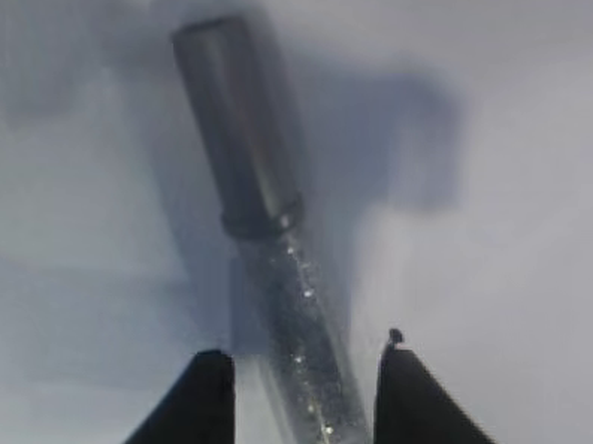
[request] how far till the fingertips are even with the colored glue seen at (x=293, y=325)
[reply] 1.1 centimeters.
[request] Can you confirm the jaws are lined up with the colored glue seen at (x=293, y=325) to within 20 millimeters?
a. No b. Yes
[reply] b
